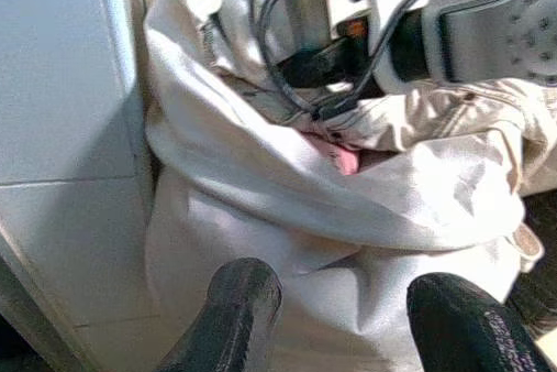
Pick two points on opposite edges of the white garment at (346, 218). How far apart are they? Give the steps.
True span ≈ 27.6 cm
Opposite edges: (165, 164), (517, 270)
Apparent span = sqrt((517 - 165)^2 + (270 - 164)^2) = 368 px
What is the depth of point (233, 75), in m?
0.311
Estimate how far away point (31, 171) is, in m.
0.351
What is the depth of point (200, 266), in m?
0.316
